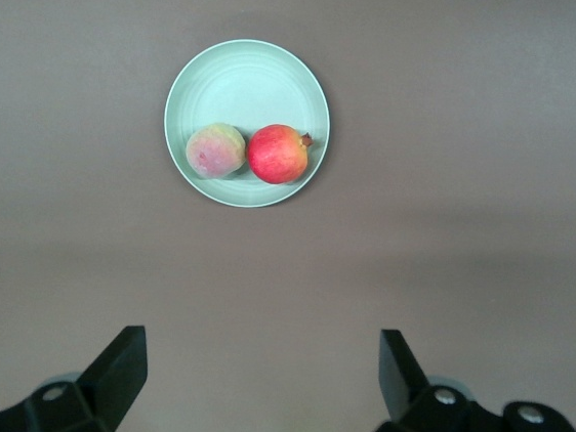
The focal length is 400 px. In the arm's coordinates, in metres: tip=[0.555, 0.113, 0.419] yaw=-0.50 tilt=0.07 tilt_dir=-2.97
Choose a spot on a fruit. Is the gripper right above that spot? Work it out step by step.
Fruit: at (277, 152)
Going straight down, the gripper lands at: (298, 188)
Gap right in the picture ≈ -0.024 m
Gap up in the picture ≈ 0.055 m
Picture right, in the arm's axes = (cos(yaw), sin(yaw)) = (cos(-0.50), sin(-0.50)) = (0.878, -0.479)
Picture up, in the arm's axes = (-sin(yaw), cos(yaw)) = (0.479, 0.878)
Move = gap right × picture right + gap up × picture up = -0.024 × (0.878, -0.479) + 0.055 × (0.479, 0.878) = (0.005, 0.060) m
Goal = tip + move = (0.555, 0.113) + (0.005, 0.060) = (0.560, 0.173) m
Length of the move = √(0.005² + 0.060²) = 0.060 m
Lined up (within 0.02 m)? 0.060 ≥ 0.02, so no
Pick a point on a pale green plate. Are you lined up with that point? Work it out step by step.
Pale green plate: at (250, 85)
Going straight down, the gripper lands at: (298, 188)
Gap right in the picture ≈ -0.066 m
Gap up in the picture ≈ 0.143 m
Picture right, in the arm's axes = (cos(yaw), sin(yaw)) = (cos(-0.50), sin(-0.50)) = (0.878, -0.479)
Picture up, in the arm's axes = (-sin(yaw), cos(yaw)) = (0.479, 0.878)
Move = gap right × picture right + gap up × picture up = -0.066 × (0.878, -0.479) + 0.143 × (0.479, 0.878) = (0.011, 0.157) m
Goal = tip + move = (0.555, 0.113) + (0.011, 0.157) = (0.566, 0.270) m
Length of the move = √(0.011² + 0.157²) = 0.157 m
Lined up (within 0.02 m)? 0.157 ≥ 0.02, so no
